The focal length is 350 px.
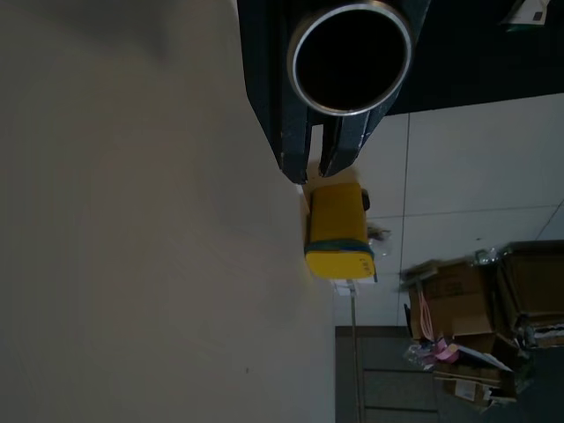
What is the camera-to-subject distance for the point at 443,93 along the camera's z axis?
2.856ft

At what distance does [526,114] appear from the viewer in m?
0.90

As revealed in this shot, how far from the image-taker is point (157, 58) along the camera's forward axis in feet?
1.39

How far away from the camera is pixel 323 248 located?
1.06 m

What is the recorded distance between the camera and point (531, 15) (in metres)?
0.66

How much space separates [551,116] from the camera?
902 millimetres

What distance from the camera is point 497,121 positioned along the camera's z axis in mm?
923

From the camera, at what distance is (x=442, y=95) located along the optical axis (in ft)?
2.86
